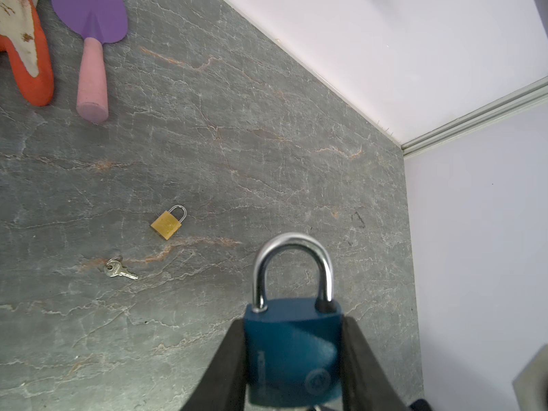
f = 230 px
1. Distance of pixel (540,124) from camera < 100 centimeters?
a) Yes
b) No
a
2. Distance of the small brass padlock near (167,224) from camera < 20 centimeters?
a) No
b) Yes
a
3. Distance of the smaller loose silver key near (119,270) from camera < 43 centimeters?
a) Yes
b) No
a
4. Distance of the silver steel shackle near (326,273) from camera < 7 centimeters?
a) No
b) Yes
a
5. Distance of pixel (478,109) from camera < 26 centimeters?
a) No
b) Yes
a
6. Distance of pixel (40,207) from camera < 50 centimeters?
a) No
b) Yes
b
